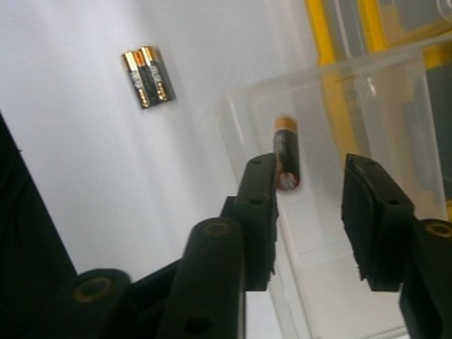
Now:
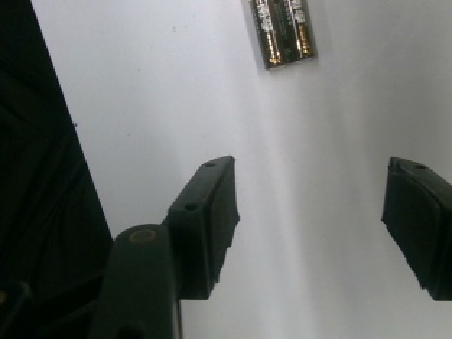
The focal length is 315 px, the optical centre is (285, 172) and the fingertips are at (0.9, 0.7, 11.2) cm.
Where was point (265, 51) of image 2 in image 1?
[139, 99]
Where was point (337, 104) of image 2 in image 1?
[192, 127]
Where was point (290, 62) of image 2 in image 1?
[157, 104]
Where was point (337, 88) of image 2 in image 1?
[191, 117]
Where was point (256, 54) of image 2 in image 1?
[136, 100]
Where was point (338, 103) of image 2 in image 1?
[193, 126]
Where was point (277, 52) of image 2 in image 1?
[147, 99]
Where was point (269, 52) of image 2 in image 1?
[142, 100]
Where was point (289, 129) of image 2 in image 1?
[164, 144]
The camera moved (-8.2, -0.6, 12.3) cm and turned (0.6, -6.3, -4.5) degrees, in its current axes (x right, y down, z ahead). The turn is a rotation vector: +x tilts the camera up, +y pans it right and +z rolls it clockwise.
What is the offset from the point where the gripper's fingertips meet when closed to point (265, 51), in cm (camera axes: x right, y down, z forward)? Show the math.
In image 1: (139, 99)
Lens distortion: small
Corrected for the turn = (139, 99) rotated by (-0.6, 6.3, 4.5) degrees = (185, 96)
Shift in x = 185 - 265 = -80 px
Pixels from centre = 185 - 285 = -100 px
Depth = (focal length * move right - pixels from centre * move ahead) / shift = (315 * (-8.2) - (-100) * 12.3) / (-80) = (-2583 - (-1230)) / (-80) = -1353 / (-80) = 16.9 cm
Right of the camera = (x - centre x) * depth / focal length = (265 - 285) * 16.9 / 315 = -1.1 cm
Down from the camera = (y - centre y) * depth / focal length = (51 - 172) * 16.9 / 315 = -6.5 cm
Offset = (right, down, depth) - fingertips = (-1.1, -6.5, 16.9) - (0.9, 0.7, 11.2) = (-2.0, -7.2, 5.7) cm
Is that point where the fingertips would close? no
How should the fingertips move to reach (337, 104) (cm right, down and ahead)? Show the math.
In image 1: (192, 127)
Lens distortion: small
Corrected for the turn = (192, 127) rotated by (-0.6, 6.3, 4.5) degrees = (232, 126)
Shift in x = 232 - 337 = -105 px
Pixels from centre = 232 - 285 = -53 px
Depth = (focal length * move right - pixels from centre * move ahead) / shift = (315 * (-8.2) - (-53) * 12.3) / (-105) = (-2583 - (-651.9)) / (-105) = -1931.1 / (-105) = 18.4 cm
Right of the camera = (x - centre x) * depth / focal length = (337 - 285) * 18.4 / 315 = 3.0 cm
Down from the camera = (y - centre y) * depth / focal length = (104 - 172) * 18.4 / 315 = -4.0 cm
Offset = (right, down, depth) - fingertips = (3.0, -4.0, 18.4) - (0.9, 0.7, 11.2) = (2.1, -4.7, 7.2) cm
Is that point where the fingertips would close? no
